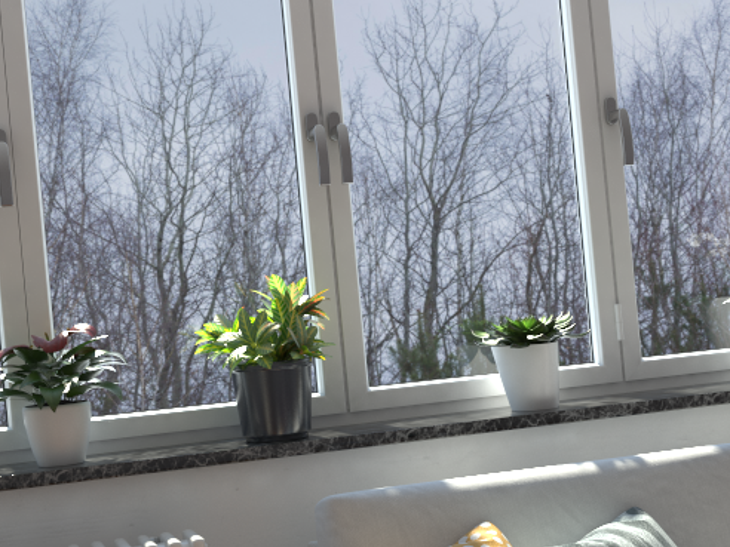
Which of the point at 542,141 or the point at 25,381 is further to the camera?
the point at 542,141

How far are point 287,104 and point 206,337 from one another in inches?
24.9

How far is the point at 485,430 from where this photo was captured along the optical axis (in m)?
3.09

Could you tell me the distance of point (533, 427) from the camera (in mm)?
3166

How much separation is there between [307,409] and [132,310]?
497mm

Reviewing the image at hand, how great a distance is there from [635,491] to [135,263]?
4.17 ft

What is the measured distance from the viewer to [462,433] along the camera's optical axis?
3076mm

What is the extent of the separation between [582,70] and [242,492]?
56.7 inches

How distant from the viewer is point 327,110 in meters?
3.27

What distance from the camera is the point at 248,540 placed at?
294cm

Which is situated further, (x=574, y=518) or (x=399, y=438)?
(x=399, y=438)

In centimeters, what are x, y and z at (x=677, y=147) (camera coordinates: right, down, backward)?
(84, -34, -362)

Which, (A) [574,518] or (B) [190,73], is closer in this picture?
(A) [574,518]

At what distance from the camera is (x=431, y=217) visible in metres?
3.39

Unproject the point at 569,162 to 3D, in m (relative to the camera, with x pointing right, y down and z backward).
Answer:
(0.54, -0.29, -3.52)

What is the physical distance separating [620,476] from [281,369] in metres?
0.78

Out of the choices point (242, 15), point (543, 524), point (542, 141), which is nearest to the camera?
point (543, 524)

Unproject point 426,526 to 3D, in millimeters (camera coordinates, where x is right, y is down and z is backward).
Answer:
(125, 520, -2693)

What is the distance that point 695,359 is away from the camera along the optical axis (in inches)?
140

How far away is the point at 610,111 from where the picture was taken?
3499 millimetres

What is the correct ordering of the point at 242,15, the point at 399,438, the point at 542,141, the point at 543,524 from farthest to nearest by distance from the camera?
1. the point at 542,141
2. the point at 242,15
3. the point at 399,438
4. the point at 543,524

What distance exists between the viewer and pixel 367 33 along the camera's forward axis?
336 centimetres

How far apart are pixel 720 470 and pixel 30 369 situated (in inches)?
60.3
